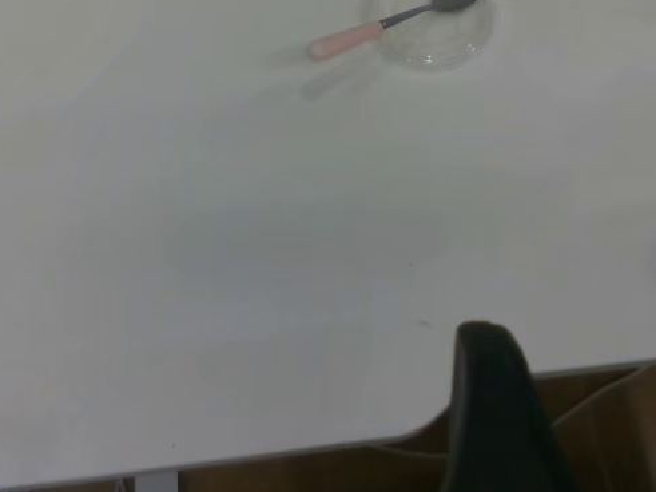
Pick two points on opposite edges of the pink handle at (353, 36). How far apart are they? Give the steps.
Real size ≈ 5.3 cm
Edge pixels: (310, 54), (381, 26)
Apparent size = sqrt((381 - 310)^2 + (54 - 26)^2) = 76 px
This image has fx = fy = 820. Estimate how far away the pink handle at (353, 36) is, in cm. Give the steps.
Distance from the camera = focal length * real size / apparent size = 820 * 5.3 / 76 = 57.2 cm
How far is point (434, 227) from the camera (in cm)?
50.1
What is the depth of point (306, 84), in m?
0.545
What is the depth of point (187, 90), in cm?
54.4
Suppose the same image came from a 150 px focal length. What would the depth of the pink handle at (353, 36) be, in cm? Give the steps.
Distance from the camera = focal length * real size / apparent size = 150 * 5.3 / 76 = 10.5 cm
